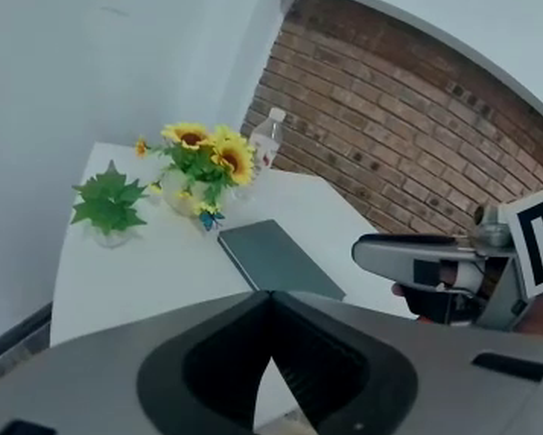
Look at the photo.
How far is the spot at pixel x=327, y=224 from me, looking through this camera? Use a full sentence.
The distance from the camera to the spot at pixel x=327, y=224 is 63.0 centimetres.
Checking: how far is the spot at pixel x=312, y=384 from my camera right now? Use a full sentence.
The camera is separated from the spot at pixel x=312, y=384 by 8.3 centimetres.
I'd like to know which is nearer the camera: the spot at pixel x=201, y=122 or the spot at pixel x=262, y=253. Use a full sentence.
Between the spot at pixel x=201, y=122 and the spot at pixel x=262, y=253, the one that comes first in depth is the spot at pixel x=262, y=253.
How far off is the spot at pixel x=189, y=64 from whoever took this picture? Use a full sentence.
The camera sees the spot at pixel x=189, y=64 at a depth of 65.3 centimetres.
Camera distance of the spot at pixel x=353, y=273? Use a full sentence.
Along the camera's viewing axis, the spot at pixel x=353, y=273 is 49.9 centimetres out.
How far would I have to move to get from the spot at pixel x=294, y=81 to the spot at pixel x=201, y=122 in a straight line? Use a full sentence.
The straight-line distance between the spot at pixel x=294, y=81 and the spot at pixel x=201, y=122 is 40.5 centimetres.
